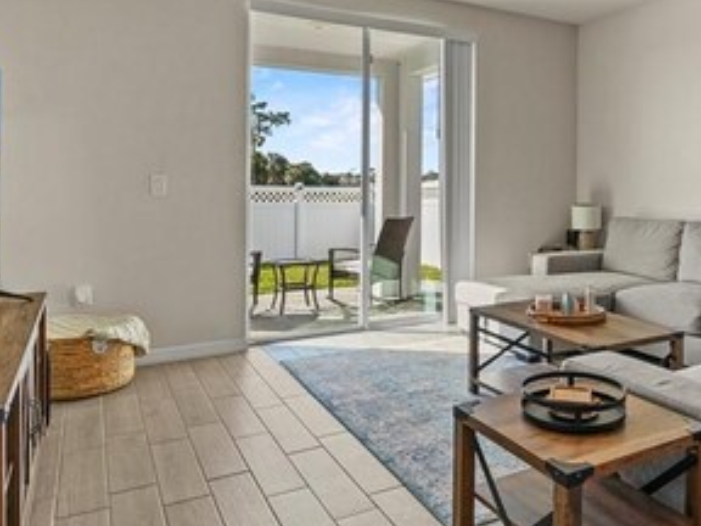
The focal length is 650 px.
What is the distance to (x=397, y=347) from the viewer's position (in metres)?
4.50

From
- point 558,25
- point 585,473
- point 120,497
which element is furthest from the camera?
point 558,25

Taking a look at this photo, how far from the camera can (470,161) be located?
5.15 m

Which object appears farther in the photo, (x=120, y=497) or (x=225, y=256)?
(x=225, y=256)

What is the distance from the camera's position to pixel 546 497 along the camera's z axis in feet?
5.55

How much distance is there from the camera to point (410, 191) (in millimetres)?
5275

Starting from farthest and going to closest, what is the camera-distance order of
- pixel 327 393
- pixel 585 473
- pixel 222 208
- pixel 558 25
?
pixel 558 25, pixel 222 208, pixel 327 393, pixel 585 473

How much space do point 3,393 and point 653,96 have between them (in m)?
4.54

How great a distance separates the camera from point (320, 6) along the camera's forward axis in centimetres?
452

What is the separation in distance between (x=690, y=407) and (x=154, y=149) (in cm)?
357

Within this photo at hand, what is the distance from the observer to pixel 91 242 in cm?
421

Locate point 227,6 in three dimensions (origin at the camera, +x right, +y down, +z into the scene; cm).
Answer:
(-75, -168, 431)

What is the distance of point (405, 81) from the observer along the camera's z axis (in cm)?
518

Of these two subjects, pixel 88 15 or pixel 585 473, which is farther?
pixel 88 15

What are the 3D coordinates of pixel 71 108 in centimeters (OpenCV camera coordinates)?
(-154, -92, 409)

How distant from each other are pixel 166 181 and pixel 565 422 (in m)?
3.39

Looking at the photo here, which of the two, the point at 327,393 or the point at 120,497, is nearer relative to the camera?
the point at 120,497

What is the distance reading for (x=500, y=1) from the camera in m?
4.79

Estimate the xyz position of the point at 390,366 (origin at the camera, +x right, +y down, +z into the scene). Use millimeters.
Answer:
(282, 606, 4024)

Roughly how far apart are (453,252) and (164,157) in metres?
2.25

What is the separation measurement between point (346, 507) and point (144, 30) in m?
3.11

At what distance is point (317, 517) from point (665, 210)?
3583 mm

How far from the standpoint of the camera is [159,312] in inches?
172
